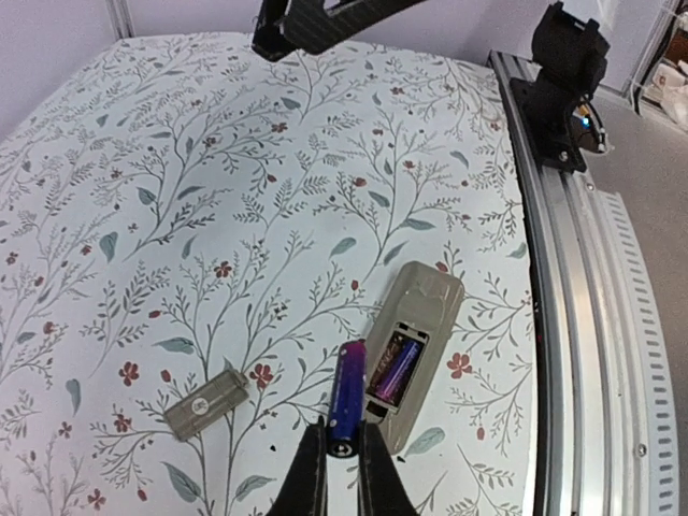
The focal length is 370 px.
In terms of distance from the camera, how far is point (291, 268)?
0.272m

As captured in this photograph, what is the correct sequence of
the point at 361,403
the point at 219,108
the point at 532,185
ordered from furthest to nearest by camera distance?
1. the point at 219,108
2. the point at 532,185
3. the point at 361,403

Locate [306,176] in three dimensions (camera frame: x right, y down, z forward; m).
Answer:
(-0.031, -0.069, 0.328)

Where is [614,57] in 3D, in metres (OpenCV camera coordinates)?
(0.496, -0.354, 0.470)

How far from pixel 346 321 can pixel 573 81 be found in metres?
0.360

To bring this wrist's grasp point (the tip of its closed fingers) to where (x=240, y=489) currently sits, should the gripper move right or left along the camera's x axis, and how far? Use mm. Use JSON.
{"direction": "left", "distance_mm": 60}

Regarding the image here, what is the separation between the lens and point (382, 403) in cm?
19.7

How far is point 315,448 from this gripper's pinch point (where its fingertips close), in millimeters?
18

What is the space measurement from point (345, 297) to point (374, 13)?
0.190m

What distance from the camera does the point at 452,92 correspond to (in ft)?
1.430

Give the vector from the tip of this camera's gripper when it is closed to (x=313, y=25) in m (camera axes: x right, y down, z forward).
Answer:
(-0.009, -0.128, 0.013)

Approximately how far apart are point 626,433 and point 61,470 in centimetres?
40.5

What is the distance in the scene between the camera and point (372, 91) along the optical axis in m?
0.422

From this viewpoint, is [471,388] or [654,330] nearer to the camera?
[471,388]

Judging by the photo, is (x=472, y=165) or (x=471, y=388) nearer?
(x=471, y=388)

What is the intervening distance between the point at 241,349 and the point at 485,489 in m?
0.183

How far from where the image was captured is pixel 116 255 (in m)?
0.271

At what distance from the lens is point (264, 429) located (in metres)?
0.204

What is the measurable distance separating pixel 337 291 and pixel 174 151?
9.22 inches

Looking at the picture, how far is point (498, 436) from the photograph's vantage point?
203 mm

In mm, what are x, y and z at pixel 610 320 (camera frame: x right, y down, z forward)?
(228, 58, 250)

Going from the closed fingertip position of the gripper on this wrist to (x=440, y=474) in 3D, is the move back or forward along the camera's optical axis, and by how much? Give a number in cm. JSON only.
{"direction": "forward", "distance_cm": 9.6}

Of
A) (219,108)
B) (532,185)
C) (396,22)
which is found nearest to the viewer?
(532,185)

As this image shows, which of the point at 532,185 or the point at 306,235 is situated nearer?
the point at 306,235

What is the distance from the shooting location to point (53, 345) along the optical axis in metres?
0.220

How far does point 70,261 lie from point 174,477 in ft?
0.680

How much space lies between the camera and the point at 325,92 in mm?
416
